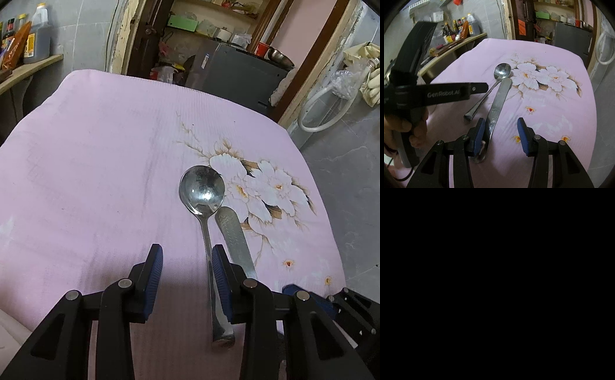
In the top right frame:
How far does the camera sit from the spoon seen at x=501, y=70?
7.5 in
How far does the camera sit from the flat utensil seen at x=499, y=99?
6.0 in
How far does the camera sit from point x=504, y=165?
3.4 in
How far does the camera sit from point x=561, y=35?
22.1 in
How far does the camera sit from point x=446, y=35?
24.9 in
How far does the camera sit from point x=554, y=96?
5.6 in
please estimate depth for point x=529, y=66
8.4 in
